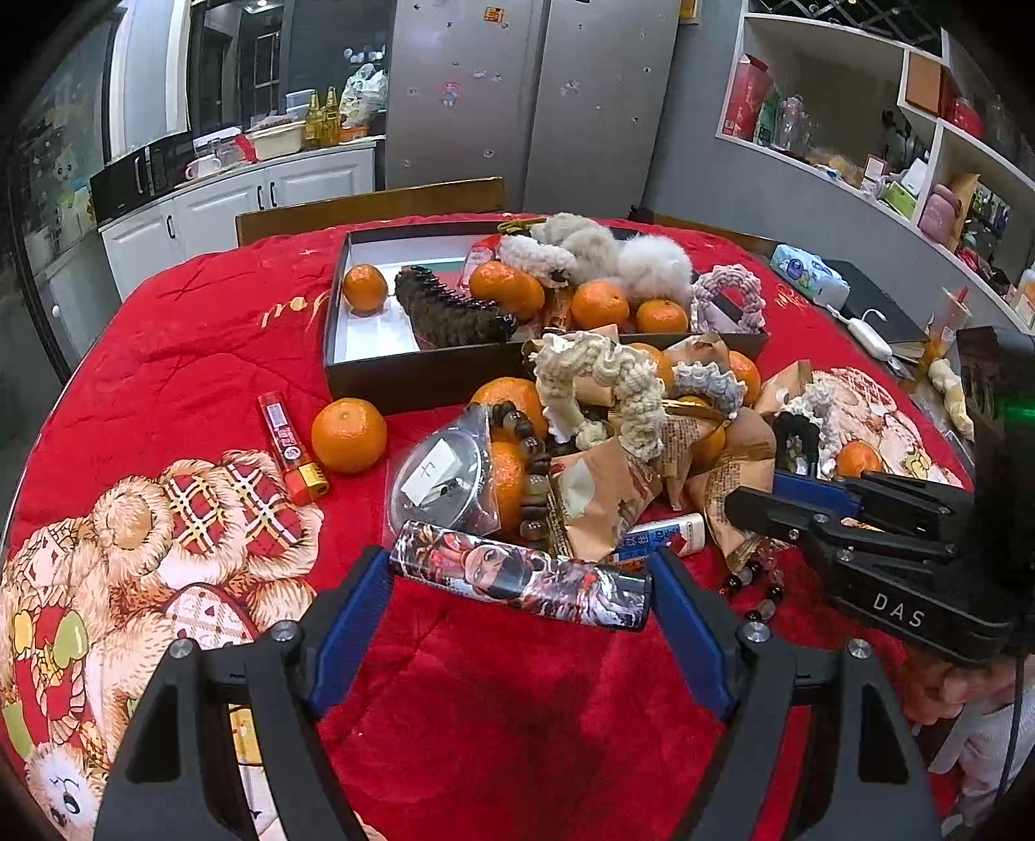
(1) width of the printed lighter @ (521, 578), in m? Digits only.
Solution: 0.017
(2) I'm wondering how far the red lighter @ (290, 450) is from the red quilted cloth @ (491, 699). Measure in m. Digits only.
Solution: 0.146
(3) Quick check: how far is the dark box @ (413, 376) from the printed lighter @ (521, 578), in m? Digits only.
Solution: 0.126
